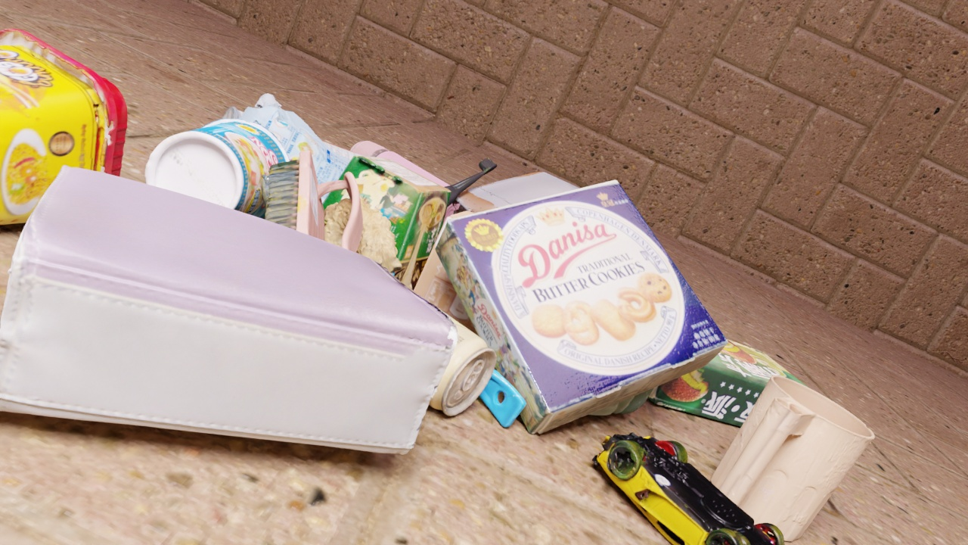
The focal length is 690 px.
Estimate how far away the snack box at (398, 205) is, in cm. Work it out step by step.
Edges: (343, 172), (444, 219)
Actual span parallel to the image plane ≈ 10.9 cm
Apparent span = √((444 - 343)² + (219 - 172)²) = 111 px
Distance from the camera = focal length · actual span / apparent span = 690 · 10.9 / 111 = 67.8 cm
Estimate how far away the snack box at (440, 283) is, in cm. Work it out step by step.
Edges: (468, 211), (470, 329)
Actual span parallel to the image plane ≈ 11.4 cm
Apparent span = √((470 - 468)² + (329 - 211)²) = 118 px
Distance from the camera = focal length · actual span / apparent span = 690 · 11.4 / 118 = 66.7 cm
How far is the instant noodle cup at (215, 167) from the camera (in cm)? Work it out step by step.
Edges: (145, 167), (264, 201)
Actual span parallel to the image plane ≈ 10.0 cm
Apparent span = √((264 - 145)² + (201 - 167)²) = 124 px
Distance from the camera = focal length · actual span / apparent span = 690 · 10.0 / 124 = 55.6 cm
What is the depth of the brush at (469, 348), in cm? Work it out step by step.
Edges: (361, 200), (508, 427)
Actual span parallel to the image plane ≈ 21.9 cm
Apparent span = √((508 - 361)² + (427 - 200)²) = 270 px
Distance from the camera = focal length · actual span / apparent span = 690 · 21.9 / 270 = 56.0 cm
